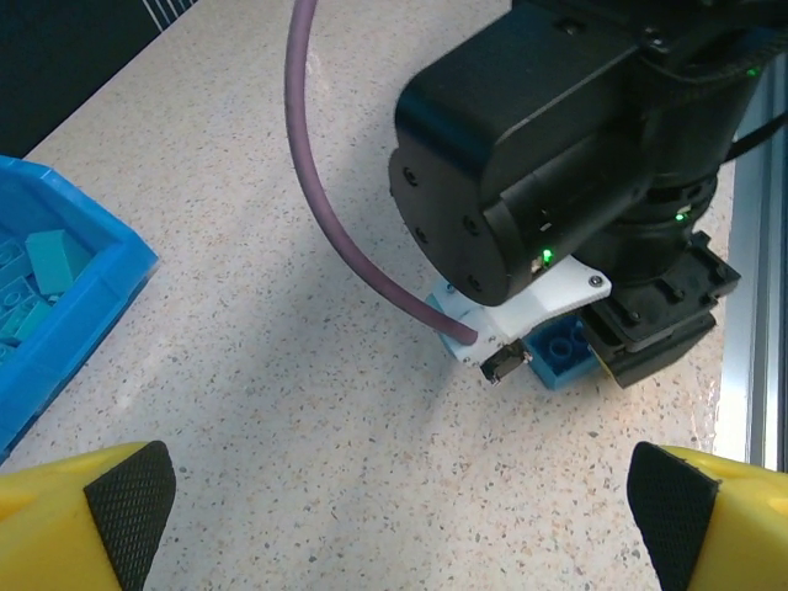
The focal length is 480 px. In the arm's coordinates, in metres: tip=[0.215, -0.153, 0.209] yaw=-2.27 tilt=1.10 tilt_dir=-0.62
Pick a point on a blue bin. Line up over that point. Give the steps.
Blue bin: at (40, 202)
Spot straight below the gripper: (458, 573)
Gap right in the picture ≈ -0.292 m
Gap up in the picture ≈ 0.230 m
Picture right, in the arm's axes = (cos(yaw), sin(yaw)) = (cos(-2.27), sin(-2.27)) = (-0.644, -0.765)
Picture up, in the arm's axes = (-sin(yaw), cos(yaw)) = (0.765, -0.644)
Move = gap right × picture right + gap up × picture up = -0.292 × (-0.644, -0.765) + 0.230 × (0.765, -0.644) = (0.364, 0.075) m
Goal = tip + move = (0.215, -0.153) + (0.364, 0.075) = (0.579, -0.078) m
Length of the move = √(0.364² + 0.075²) = 0.372 m
Lined up before moving (within 0.02 m)? 0.372 ≥ 0.02, so no
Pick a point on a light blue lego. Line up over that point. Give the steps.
Light blue lego: at (58, 259)
Spot straight below the gripper: (458, 573)
Gap right in the picture ≈ -0.300 m
Gap up in the picture ≈ 0.211 m
Picture right, in the arm's axes = (cos(yaw), sin(yaw)) = (cos(-2.27), sin(-2.27)) = (-0.644, -0.765)
Picture up, in the arm's axes = (-sin(yaw), cos(yaw)) = (0.765, -0.644)
Move = gap right × picture right + gap up × picture up = -0.300 × (-0.644, -0.765) + 0.211 × (0.765, -0.644) = (0.355, 0.094) m
Goal = tip + move = (0.215, -0.153) + (0.355, 0.094) = (0.570, -0.059) m
Length of the move = √(0.355² + 0.094²) = 0.367 m
Lined up before moving (within 0.02 m)? 0.367 ≥ 0.02, so no
